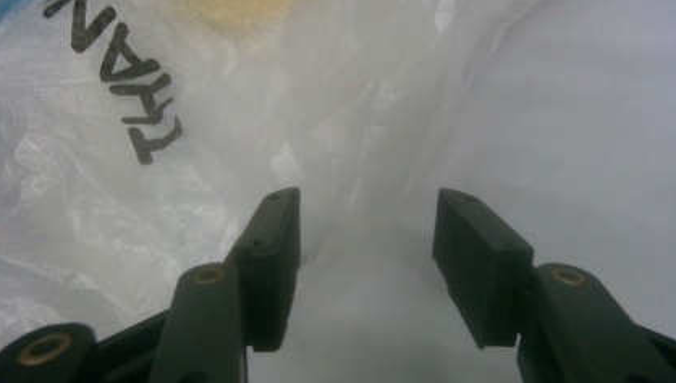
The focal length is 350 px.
<question>What is the distance between the camera and the bag near <157, 197>?
(A) 0.046 m (B) 0.102 m (C) 0.152 m (D) 0.068 m</question>
<answer>(C) 0.152 m</answer>
<question>For point <83, 92> and point <631, 76>, which is farther from the camera?
(A) point <631, 76> (B) point <83, 92></question>
<answer>(B) point <83, 92></answer>
<question>Estimate how far from the lens point <291, 44> is.
(A) 0.163 m (B) 0.404 m (C) 0.637 m (D) 0.256 m</question>
<answer>(A) 0.163 m</answer>
<question>Guess how far point <44, 120> is from the lens.
(A) 0.173 m (B) 0.374 m</question>
<answer>(A) 0.173 m</answer>
